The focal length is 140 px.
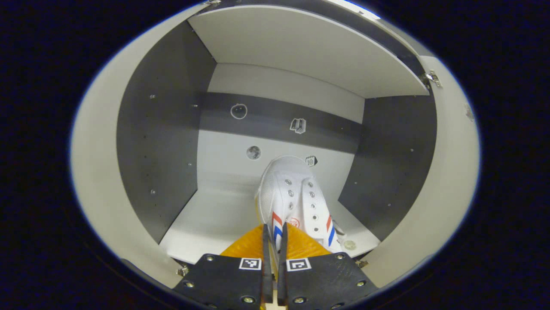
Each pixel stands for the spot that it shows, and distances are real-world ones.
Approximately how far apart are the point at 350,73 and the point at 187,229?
626mm

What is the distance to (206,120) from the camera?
1.325 feet

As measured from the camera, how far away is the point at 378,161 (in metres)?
0.376

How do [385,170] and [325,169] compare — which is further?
[325,169]

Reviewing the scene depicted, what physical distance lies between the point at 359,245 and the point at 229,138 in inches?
23.00

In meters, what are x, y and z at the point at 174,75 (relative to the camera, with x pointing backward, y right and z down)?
(-0.156, -0.185, -0.168)

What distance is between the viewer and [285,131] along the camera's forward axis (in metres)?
0.459

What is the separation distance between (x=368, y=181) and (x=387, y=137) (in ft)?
0.632

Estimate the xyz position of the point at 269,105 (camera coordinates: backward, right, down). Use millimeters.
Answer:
(-427, -18, -192)

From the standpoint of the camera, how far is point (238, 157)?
0.458 metres

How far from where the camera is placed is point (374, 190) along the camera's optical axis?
14.43 inches

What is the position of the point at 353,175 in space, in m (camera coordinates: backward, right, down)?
(-0.506, 0.333, 0.090)

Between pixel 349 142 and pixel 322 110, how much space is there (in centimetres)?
18.8

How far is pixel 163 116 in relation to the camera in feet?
0.593

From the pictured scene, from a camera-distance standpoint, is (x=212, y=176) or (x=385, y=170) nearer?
(x=385, y=170)

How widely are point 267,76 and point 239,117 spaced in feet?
0.653

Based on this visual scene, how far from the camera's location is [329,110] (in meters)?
0.481

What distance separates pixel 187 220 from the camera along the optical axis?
266 mm

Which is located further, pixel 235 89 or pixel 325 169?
pixel 325 169

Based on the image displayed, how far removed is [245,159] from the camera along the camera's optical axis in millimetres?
464

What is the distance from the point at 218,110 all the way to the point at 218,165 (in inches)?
8.41
